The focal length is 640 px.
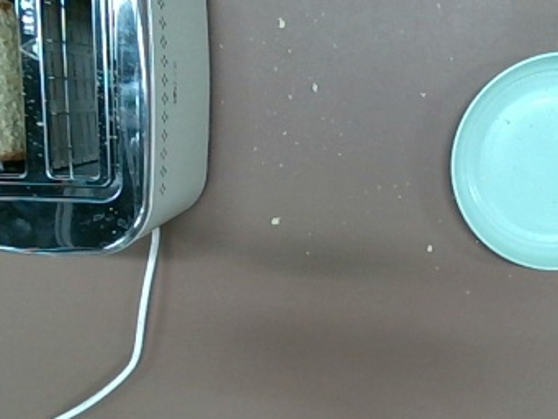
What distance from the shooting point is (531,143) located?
56.9 centimetres

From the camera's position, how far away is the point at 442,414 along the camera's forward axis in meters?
0.63

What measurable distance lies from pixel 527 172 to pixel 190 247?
0.33m

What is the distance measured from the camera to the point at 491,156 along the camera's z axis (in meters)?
0.57

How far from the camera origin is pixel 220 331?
0.65 meters

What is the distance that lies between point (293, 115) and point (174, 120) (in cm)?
14.5

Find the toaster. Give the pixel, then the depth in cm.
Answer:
(169, 31), 47.3 cm

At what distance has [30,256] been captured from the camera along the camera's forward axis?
66.5 cm

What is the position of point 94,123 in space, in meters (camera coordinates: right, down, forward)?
(-0.140, -0.065, 0.498)

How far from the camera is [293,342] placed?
64.2cm

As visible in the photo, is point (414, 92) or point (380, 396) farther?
point (380, 396)

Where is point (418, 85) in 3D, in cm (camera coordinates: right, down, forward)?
(12.9, -11.5, 58.0)

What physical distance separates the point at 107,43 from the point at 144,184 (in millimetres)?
96

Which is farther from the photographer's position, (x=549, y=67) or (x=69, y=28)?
(x=549, y=67)

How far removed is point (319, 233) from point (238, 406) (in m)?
0.20

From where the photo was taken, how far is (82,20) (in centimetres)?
48.8

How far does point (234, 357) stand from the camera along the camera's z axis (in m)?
0.65

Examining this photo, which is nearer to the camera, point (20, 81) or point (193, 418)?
point (20, 81)
